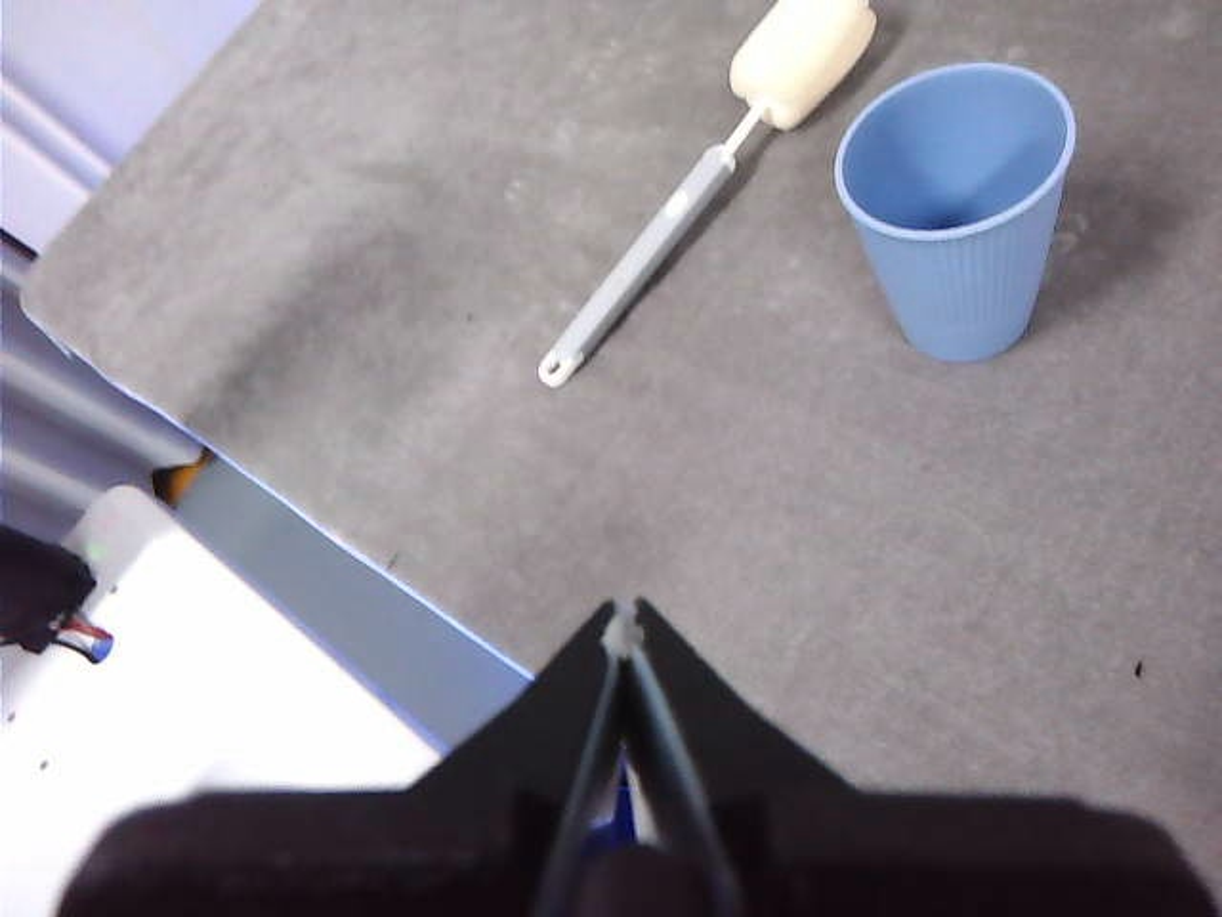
After flipping this image so top swaps with bottom, is the blue ribbed cup on the left or right? -> Right
To crop away whatever lies beyond the blue ribbed cup, on the side opposite the grey handle, which edge of the image would you trim, left or right? -> Right
